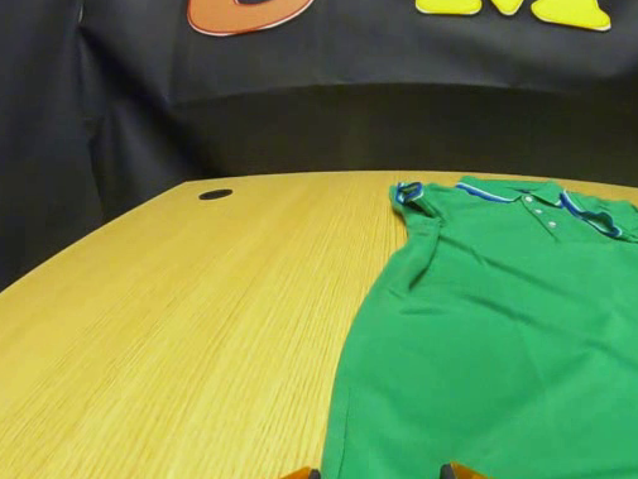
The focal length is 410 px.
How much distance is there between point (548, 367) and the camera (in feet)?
0.60

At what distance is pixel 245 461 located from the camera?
0.501ft

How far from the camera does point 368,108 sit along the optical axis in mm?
655

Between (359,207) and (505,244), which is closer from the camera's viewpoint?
(505,244)

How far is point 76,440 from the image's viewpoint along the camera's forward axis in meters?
0.17

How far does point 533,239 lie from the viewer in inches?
13.50

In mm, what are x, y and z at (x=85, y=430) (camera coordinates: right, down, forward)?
(-137, 108, 174)

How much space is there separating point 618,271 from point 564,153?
16.79 inches

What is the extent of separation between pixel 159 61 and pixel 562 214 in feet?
2.50

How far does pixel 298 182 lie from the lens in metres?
0.65

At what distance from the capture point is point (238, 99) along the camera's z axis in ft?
2.29

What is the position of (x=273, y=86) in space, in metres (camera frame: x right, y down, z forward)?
(-0.089, -0.312, 0.676)

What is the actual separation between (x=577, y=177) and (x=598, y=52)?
27.3cm

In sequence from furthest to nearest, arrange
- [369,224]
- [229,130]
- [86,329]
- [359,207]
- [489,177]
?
[229,130] > [489,177] > [359,207] > [369,224] > [86,329]

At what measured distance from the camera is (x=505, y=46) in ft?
1.82

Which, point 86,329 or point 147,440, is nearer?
point 147,440

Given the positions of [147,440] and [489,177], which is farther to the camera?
[489,177]

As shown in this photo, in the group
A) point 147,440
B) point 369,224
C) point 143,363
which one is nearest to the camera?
point 147,440

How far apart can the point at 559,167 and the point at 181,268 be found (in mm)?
622

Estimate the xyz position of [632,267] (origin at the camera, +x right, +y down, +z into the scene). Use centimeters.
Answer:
(26.6, 1.3, 27.2)

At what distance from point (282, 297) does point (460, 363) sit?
0.14 metres

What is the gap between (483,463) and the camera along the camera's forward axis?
134 mm

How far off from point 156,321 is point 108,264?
0.17 meters
